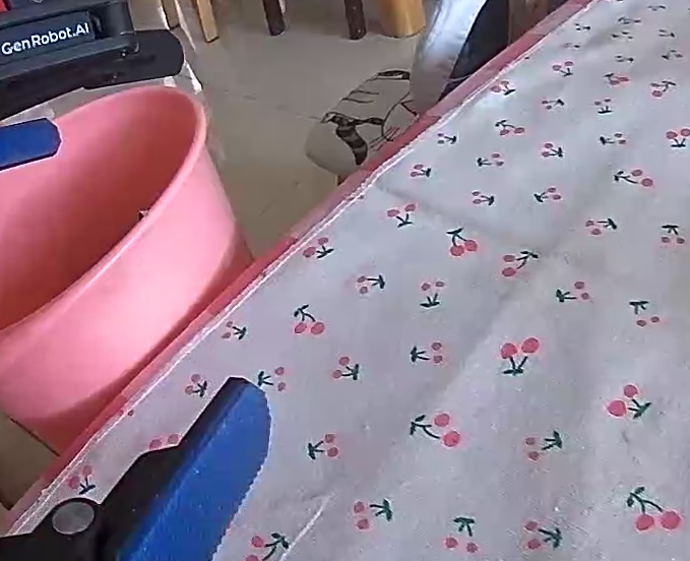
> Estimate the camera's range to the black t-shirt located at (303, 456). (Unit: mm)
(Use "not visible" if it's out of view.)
not visible
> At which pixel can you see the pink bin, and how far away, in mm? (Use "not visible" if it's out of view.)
(102, 272), 251 mm
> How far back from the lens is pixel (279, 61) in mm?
1589
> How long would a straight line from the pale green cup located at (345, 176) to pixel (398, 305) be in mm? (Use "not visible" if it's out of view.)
not visible
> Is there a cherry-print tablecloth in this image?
Yes.
